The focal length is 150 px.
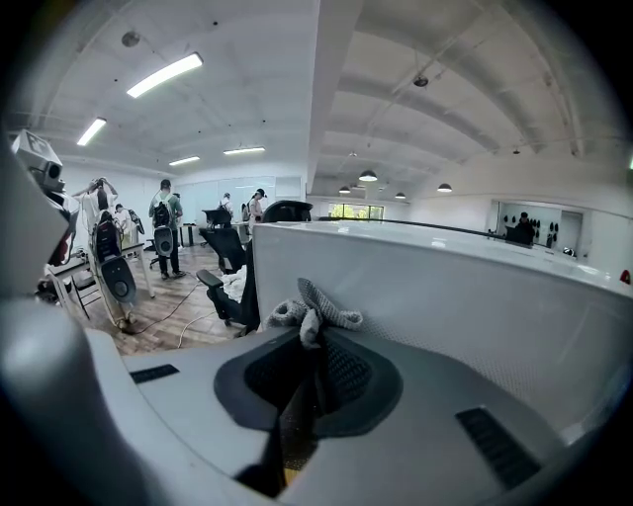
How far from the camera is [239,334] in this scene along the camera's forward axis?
1.073 m

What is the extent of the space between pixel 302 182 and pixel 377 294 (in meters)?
5.665

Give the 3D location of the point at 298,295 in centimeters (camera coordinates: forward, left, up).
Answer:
(13.4, 1.6, -3.9)

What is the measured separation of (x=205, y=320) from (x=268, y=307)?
1719 mm

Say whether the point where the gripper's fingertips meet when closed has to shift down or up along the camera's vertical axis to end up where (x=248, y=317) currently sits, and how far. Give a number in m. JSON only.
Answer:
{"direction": "down", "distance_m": 0.336}

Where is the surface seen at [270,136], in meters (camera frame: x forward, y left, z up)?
(3.960, 1.426, 3.674)

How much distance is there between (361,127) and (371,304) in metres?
4.885

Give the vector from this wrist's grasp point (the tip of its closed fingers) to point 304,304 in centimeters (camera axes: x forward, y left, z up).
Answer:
(0.5, 0.2, 1.3)

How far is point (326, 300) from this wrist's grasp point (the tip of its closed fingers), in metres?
0.023

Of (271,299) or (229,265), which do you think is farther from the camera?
(229,265)

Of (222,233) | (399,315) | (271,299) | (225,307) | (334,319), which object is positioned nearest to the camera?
(399,315)

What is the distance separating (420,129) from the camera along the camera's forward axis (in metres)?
2.864

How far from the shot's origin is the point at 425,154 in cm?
392.8

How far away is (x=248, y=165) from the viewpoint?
4.522 m

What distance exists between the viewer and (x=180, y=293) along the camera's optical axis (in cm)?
173.6

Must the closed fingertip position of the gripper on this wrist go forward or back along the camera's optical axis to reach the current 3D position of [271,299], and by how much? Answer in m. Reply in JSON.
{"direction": "forward", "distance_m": 0.046}

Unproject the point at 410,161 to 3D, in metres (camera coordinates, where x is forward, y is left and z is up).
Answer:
(4.554, -3.567, 3.412)

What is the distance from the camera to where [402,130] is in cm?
312.0

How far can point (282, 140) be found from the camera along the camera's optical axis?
4.186 meters

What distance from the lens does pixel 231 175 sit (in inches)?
179.67

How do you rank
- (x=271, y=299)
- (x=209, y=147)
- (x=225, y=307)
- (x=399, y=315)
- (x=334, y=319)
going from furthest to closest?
(x=209, y=147) → (x=225, y=307) → (x=271, y=299) → (x=334, y=319) → (x=399, y=315)

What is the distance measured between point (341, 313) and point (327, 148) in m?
5.733

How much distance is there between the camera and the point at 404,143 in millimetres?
3671

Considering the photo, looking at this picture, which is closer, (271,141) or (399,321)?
(399,321)

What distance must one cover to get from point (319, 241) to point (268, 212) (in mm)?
616

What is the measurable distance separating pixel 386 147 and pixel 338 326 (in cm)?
576.5

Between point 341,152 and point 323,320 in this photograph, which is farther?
point 341,152
